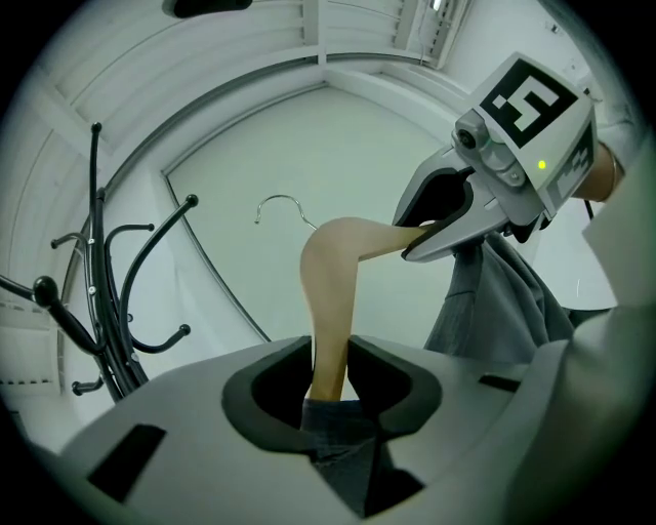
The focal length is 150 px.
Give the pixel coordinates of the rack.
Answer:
(104, 298)

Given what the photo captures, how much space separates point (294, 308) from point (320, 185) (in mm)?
540

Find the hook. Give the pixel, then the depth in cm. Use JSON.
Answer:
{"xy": [280, 197], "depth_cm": 64.0}

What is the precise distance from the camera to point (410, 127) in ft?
2.739

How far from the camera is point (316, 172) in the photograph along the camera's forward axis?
680 mm

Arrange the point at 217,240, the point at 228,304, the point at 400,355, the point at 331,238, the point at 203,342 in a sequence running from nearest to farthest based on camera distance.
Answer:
the point at 400,355 < the point at 331,238 < the point at 203,342 < the point at 228,304 < the point at 217,240

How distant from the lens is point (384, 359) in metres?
0.061

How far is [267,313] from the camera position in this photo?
1.718 ft

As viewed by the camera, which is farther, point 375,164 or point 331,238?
point 375,164

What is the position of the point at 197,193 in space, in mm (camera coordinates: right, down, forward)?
(-703, -367, 642)

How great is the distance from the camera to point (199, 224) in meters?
0.599

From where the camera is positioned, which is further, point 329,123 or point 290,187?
point 329,123

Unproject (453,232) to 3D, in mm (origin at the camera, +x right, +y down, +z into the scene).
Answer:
(107, -25, 109)

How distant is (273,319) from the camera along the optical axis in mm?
520

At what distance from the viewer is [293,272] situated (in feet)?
1.846

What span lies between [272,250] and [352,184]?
46.8 cm

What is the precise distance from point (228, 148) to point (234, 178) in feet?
1.025

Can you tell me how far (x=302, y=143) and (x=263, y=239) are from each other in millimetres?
603

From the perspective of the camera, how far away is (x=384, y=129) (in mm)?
803
